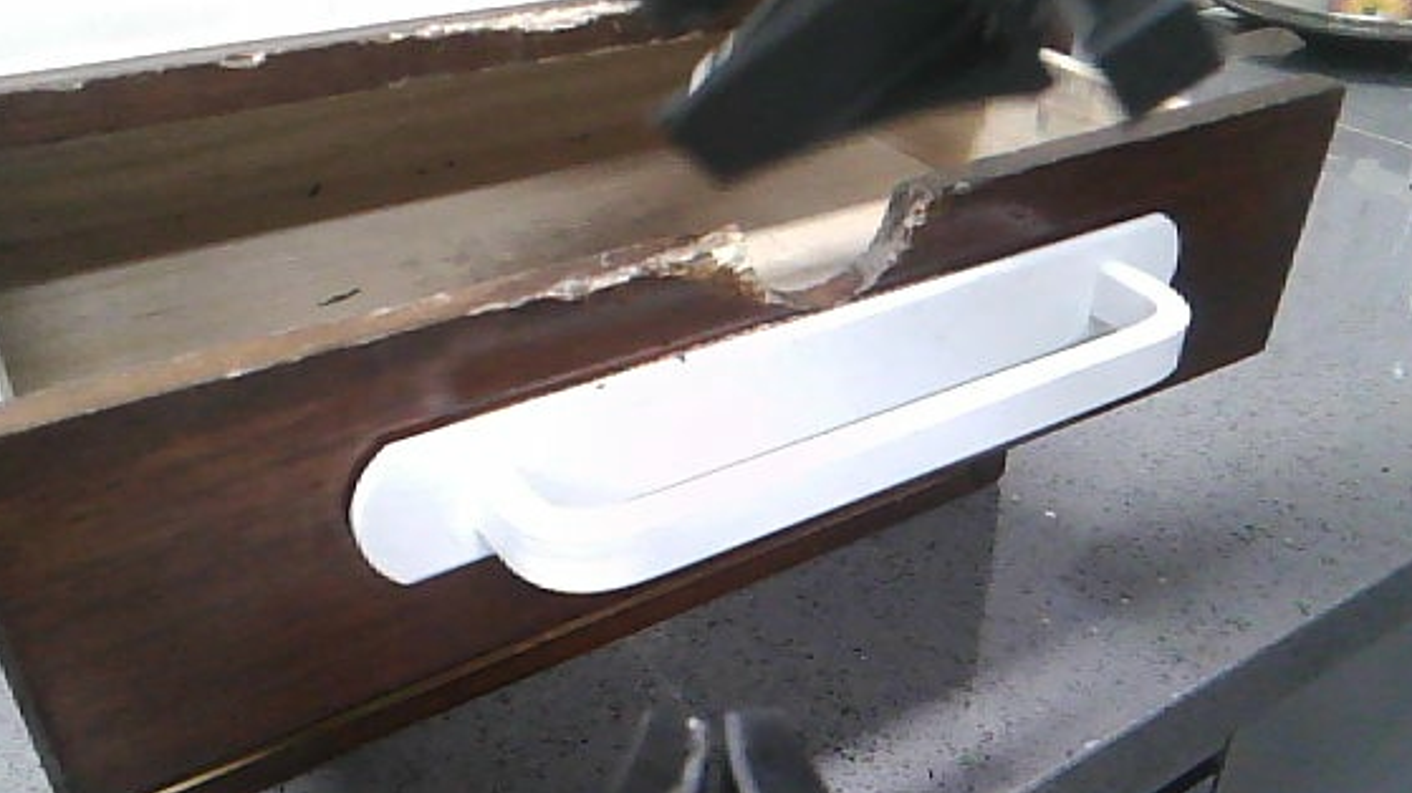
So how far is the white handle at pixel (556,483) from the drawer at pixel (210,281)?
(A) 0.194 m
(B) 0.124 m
A
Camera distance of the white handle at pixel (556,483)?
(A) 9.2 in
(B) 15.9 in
A
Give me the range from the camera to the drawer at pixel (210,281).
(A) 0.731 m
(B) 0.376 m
B
